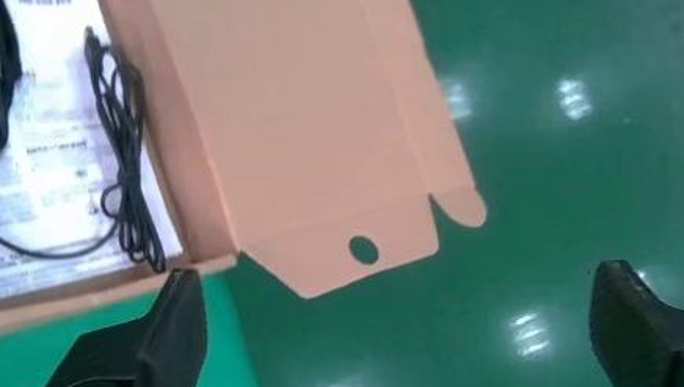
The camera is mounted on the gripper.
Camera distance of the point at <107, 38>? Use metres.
0.476 m
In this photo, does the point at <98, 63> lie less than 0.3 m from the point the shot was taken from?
No
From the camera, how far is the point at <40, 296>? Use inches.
15.6 in
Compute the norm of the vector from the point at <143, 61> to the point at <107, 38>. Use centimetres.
4.1 cm
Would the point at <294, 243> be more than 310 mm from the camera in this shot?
Yes
